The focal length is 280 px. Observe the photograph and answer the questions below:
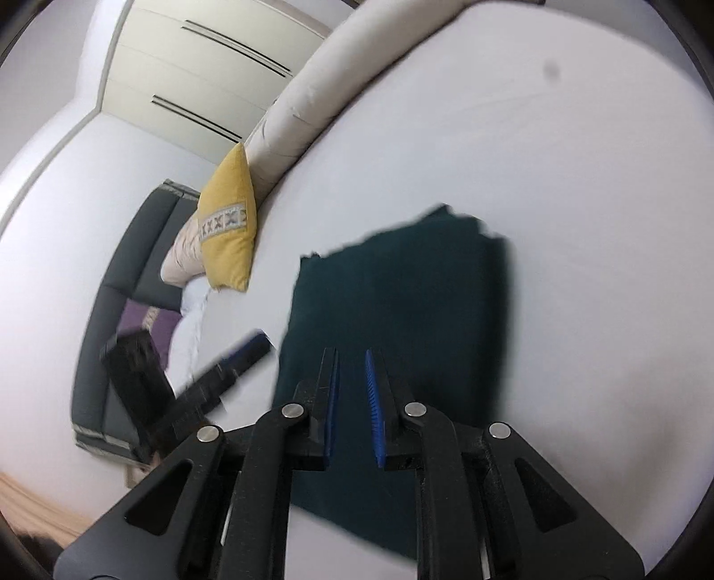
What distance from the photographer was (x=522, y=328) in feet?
0.432

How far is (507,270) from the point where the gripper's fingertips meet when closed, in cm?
10.9

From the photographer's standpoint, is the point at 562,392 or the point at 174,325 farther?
the point at 174,325

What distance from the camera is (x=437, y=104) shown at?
273 mm

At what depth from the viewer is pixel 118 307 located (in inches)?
50.60

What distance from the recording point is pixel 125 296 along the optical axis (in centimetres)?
132.6

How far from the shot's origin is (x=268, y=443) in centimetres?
6.3

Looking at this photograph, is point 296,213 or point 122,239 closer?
point 296,213

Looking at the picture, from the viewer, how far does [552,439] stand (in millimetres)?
94

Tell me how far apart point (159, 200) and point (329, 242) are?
1973mm

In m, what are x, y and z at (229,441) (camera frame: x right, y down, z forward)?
(-0.036, 0.045, 0.067)

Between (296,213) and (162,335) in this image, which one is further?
(162,335)

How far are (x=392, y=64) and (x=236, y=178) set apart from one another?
0.515m

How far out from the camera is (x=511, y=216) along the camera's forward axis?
0.523 feet

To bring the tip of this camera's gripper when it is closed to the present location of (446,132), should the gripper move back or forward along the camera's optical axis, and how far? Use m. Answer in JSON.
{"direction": "forward", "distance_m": 0.113}

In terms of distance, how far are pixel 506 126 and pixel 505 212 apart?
92 millimetres

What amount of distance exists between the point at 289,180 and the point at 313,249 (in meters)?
0.378

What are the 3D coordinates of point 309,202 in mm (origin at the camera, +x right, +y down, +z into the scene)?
(-77, -160, 490)

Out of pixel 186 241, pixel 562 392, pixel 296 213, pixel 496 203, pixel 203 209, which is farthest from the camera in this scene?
pixel 186 241

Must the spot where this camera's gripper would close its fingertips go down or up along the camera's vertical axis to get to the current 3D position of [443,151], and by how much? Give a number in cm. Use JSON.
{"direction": "up", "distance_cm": 17.3}

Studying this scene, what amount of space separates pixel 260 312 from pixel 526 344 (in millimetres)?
452

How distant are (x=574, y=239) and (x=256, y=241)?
720 mm

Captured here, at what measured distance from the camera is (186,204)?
166.9 centimetres

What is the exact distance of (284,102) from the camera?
0.585 m

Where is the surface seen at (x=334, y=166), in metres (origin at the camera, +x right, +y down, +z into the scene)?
(-0.029, -0.220, 0.460)

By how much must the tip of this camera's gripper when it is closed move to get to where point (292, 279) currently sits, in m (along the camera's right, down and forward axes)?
(-0.093, -0.052, 0.297)

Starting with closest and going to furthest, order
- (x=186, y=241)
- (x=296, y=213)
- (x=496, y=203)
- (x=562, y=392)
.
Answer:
1. (x=562, y=392)
2. (x=496, y=203)
3. (x=296, y=213)
4. (x=186, y=241)
